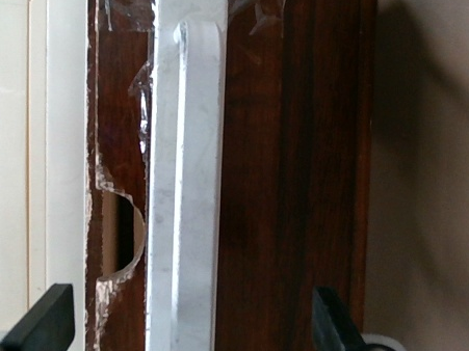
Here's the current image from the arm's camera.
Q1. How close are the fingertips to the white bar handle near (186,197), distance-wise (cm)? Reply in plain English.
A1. Around 3.7 centimetres to the white bar handle near (186,197).

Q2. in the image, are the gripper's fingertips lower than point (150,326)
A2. No.

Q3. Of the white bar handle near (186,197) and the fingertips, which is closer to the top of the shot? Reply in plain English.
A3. The white bar handle near (186,197) is closer to the top edge than the fingertips.

